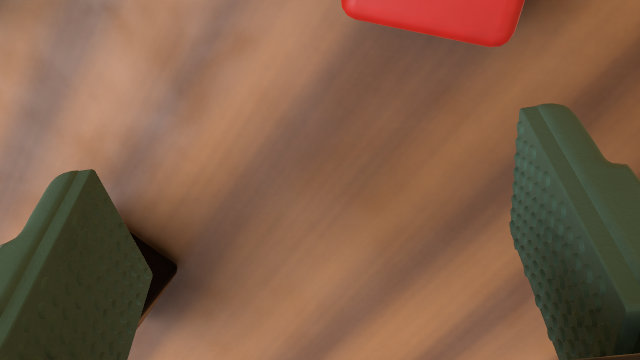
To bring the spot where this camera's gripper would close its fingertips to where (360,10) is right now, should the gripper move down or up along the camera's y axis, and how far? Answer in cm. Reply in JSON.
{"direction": "up", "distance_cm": 4.8}

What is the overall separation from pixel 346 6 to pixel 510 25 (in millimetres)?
41

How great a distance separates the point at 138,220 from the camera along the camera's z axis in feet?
0.78

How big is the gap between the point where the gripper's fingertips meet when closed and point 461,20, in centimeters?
5.7

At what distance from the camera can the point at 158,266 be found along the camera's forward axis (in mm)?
233

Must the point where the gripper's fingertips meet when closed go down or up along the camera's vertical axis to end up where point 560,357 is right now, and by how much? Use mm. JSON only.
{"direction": "down", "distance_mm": 30}

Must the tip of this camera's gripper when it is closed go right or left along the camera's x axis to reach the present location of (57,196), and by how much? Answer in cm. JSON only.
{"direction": "left", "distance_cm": 5.5}

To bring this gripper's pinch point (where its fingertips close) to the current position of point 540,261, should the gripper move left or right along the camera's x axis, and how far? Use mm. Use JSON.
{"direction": "right", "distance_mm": 47}

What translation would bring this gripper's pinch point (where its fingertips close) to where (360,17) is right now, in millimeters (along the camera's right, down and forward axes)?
(12, -47, 8)

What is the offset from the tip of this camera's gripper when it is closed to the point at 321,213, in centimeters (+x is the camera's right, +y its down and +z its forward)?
(0.2, 0.8, 8.5)

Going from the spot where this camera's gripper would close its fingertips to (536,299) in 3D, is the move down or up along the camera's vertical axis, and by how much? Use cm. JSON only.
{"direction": "down", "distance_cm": 2.1}

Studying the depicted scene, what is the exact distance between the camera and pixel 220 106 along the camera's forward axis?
0.677ft

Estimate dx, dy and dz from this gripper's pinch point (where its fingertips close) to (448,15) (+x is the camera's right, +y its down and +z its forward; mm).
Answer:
(33, -45, 2)

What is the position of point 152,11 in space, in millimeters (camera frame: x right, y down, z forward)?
(-61, -61, 196)

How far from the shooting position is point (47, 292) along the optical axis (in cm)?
10.1

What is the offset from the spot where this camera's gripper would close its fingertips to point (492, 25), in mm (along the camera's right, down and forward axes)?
(44, -43, 0)

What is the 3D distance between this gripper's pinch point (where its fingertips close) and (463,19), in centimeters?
5.8

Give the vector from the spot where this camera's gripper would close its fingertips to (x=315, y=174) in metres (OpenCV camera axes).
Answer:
(0.000, -0.007, 0.078)
